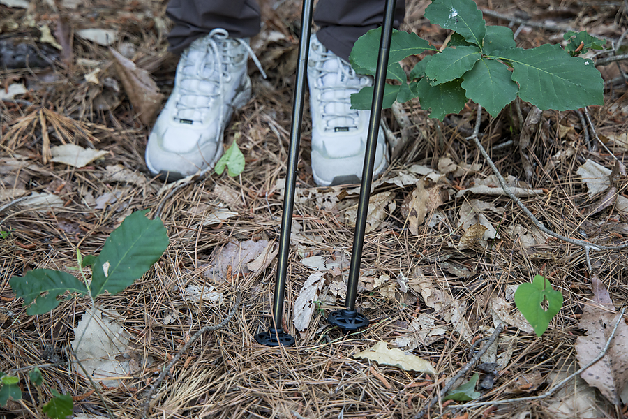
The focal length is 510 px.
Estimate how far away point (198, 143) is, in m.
0.692
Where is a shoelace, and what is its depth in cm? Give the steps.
Position in the image: (219, 67)
Edges: (195, 119), (227, 32)
Apparent span = √((227 - 195)² + (119 - 32)²) = 93 px
Physical span ≈ 13.0 cm
Depth = focal length · physical span / apparent span = 510 · 13.0 / 93 = 71.3 cm
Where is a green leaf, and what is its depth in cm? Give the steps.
Position in the image: (554, 77)
Edges: (490, 55), (603, 96)
Apparent span = √((603 - 490)² + (96 - 55)²) = 120 px
Physical span ≈ 11.9 cm
Depth = focal length · physical span / apparent span = 510 · 11.9 / 120 = 50.6 cm
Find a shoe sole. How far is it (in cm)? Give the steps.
Position in the image: (234, 105)
Edges: (165, 181), (251, 87)
Apparent span = √((251 - 165)² + (181 - 87)²) = 127 px
Physical span ≈ 19.0 cm
Depth = focal length · physical span / apparent span = 510 · 19.0 / 127 = 76.3 cm
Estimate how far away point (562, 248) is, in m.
0.549
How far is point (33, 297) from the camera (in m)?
0.458
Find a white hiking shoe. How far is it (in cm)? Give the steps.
Position in the image: (200, 105)
Edges: (165, 178), (232, 38)
Apparent span = √((232 - 165)² + (178 - 38)²) = 155 px
Physical span ≈ 21.6 cm
Depth = focal length · physical span / apparent span = 510 · 21.6 / 155 = 71.1 cm
